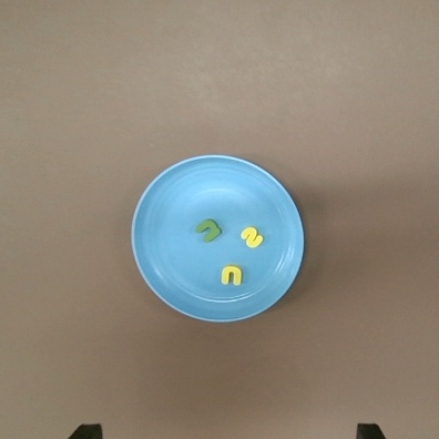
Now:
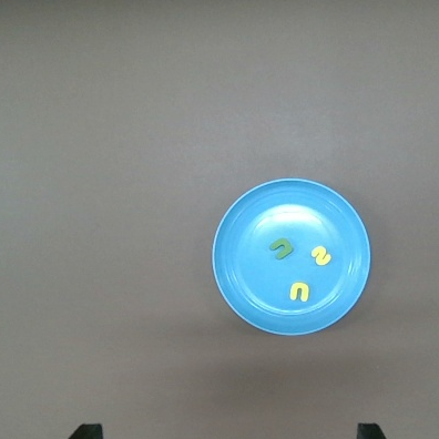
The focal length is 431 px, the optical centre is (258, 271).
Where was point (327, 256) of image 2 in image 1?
[258, 237]
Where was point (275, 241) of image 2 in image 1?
[201, 222]
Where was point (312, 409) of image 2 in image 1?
[253, 388]
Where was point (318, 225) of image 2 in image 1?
[247, 203]
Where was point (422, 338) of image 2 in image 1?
[363, 315]
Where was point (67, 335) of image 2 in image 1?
out of view
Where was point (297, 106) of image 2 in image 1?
[214, 65]
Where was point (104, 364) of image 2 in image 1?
[37, 355]
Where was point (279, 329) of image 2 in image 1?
[212, 316]
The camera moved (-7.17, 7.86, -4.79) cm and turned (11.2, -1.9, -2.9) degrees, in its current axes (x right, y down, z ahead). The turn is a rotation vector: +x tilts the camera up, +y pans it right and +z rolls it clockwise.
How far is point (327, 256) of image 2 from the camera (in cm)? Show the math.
Same point in image 1: (258, 237)
Lens distortion: small
With the camera's turn undone = (258, 237) rotated by (-11.2, 1.9, 2.9) degrees = (272, 322)
Disparity in y = 322 - 256 = 66 px
Pixels from centre = 322 - 271 = 51 px
Depth = (focal length × move down - pixels from centre × move ahead) / disparity = (431 × 7.86 - 51 × (-4.79)) / 66 = (3387.66 - (-244.29)) / 66 = 3631.95 / 66 = 55.0 cm
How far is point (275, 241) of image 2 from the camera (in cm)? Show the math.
Same point in image 1: (201, 222)
Lens distortion: small
With the camera's turn undone = (201, 222) rotated by (-11.2, 1.9, 2.9) degrees = (216, 304)
Disparity in y = 304 - 241 = 63 px
Pixels from centre = 304 - 271 = 33 px
Depth = (focal length × move down - pixels from centre × move ahead) / disparity = (431 × 7.86 - 33 × (-4.79)) / 63 = (3387.66 - (-158.07)) / 63 = 3545.73 / 63 = 56.3 cm
